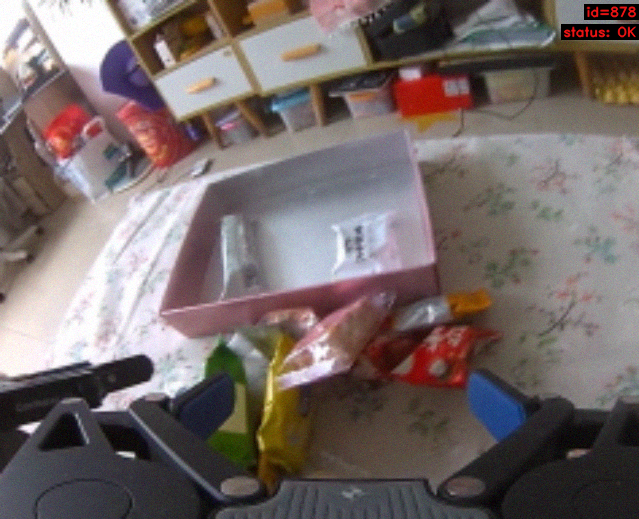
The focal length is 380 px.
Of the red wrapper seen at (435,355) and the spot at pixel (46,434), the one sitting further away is the red wrapper seen at (435,355).
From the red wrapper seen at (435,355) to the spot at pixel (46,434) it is eight inches.
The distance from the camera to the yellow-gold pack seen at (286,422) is eight inches.
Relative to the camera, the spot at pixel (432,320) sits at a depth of nine inches.
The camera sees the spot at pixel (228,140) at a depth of fifty-four inches.
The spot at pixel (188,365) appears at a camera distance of thirteen inches.
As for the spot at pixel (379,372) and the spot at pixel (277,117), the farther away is the spot at pixel (277,117).
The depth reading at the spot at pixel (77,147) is fifty-eight inches.
